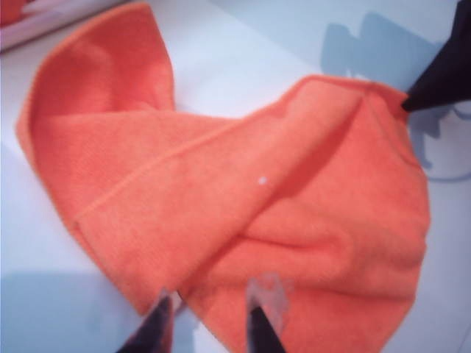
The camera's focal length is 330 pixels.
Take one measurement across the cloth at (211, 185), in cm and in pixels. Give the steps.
Real size: about 25.4 cm
Edges: (19, 120), (423, 257)
Size in the image = sqrt((423 - 19)^2 + (257 - 120)^2) = 427 px
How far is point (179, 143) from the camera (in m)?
0.198
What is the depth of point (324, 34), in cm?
32.2
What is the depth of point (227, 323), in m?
0.176
